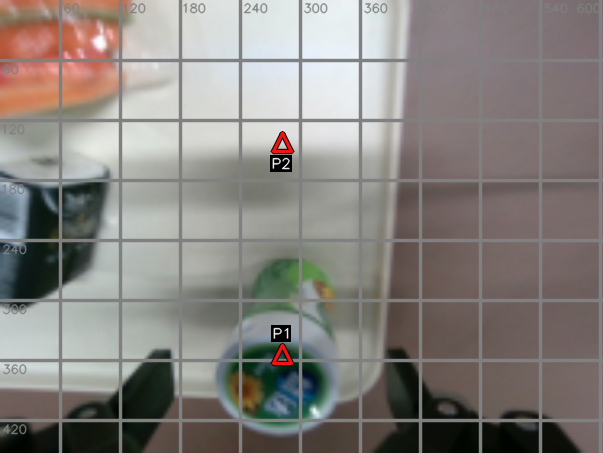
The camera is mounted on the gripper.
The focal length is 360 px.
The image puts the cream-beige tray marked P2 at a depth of 20.6 cm.
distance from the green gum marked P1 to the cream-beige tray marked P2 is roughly 11.5 cm
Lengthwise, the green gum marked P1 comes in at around 9.5 cm.
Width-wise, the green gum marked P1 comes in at 4.9 cm.
